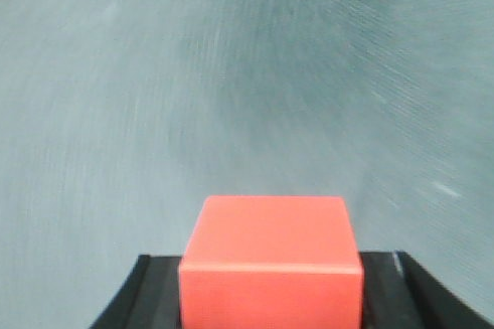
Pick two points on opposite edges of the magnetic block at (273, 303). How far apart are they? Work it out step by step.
True span ≈ 3.4 cm
Edges: (181, 303), (361, 303)
Apparent span = 361 - 181 = 180 px
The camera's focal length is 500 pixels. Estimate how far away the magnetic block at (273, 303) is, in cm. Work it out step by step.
Distance from the camera = focal length · true span / apparent span = 500 · 3.4 / 180 = 9.4 cm
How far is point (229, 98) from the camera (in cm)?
21.0
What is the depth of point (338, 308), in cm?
9.3
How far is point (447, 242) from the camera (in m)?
0.208
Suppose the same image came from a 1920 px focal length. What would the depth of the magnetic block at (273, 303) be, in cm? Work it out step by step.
Distance from the camera = focal length · true span / apparent span = 1920 · 3.4 / 180 = 36.3 cm
